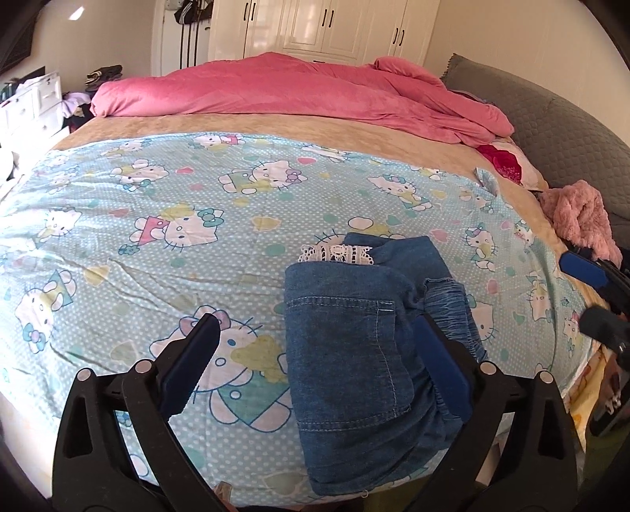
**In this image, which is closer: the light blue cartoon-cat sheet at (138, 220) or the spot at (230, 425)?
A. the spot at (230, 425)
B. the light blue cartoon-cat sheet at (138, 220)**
A

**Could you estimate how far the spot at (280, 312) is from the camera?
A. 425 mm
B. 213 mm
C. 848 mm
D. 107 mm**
B

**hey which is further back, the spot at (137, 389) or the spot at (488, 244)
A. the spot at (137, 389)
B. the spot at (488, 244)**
B

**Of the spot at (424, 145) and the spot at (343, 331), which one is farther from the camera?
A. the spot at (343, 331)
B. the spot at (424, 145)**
B

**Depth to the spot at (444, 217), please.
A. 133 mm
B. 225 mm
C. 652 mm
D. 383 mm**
D

